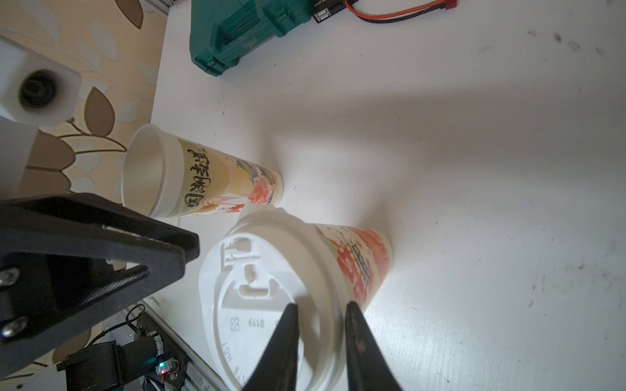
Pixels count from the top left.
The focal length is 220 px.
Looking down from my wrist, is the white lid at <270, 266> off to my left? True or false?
true
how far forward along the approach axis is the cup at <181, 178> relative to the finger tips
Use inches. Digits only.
4.7
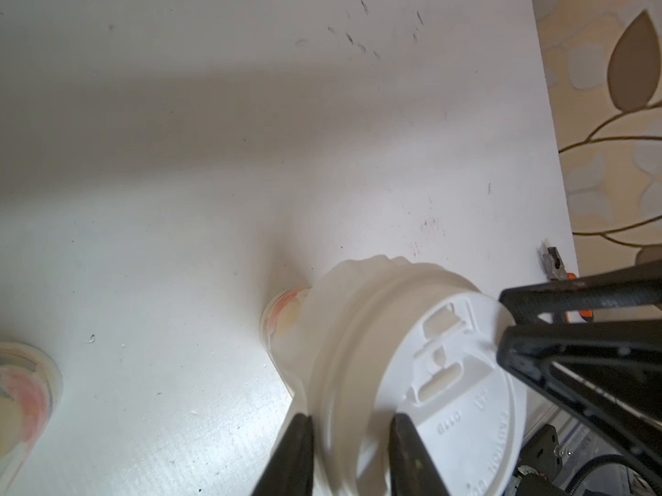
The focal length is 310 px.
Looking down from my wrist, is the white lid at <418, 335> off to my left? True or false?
false
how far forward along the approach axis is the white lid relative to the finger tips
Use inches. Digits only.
0.5
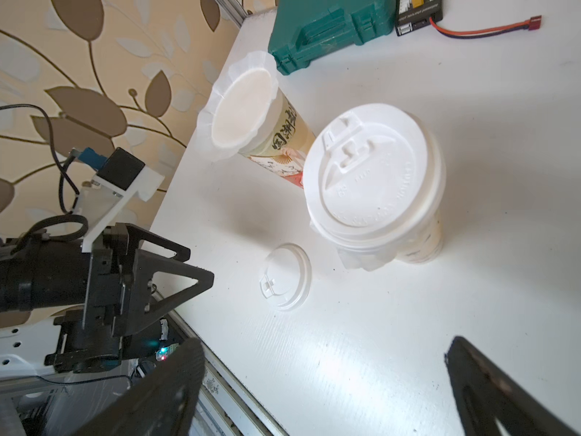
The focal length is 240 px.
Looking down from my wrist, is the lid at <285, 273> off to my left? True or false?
true
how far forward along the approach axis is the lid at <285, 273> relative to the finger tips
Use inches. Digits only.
8.8
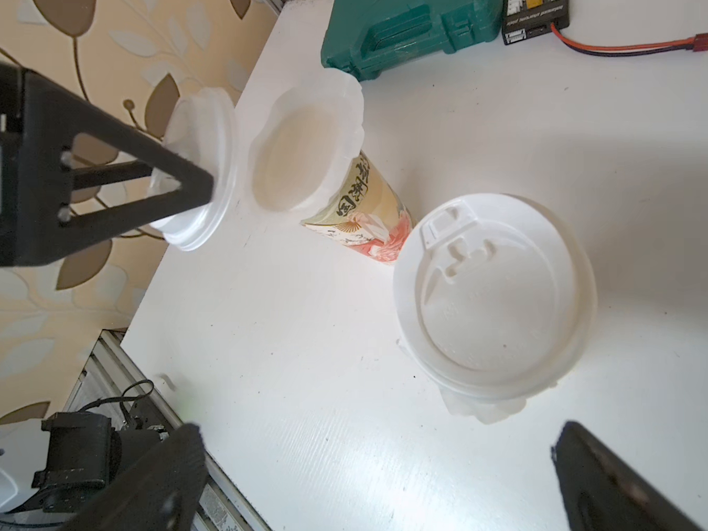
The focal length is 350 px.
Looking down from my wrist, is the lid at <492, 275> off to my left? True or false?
false
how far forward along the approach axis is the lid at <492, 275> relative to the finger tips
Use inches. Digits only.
2.8
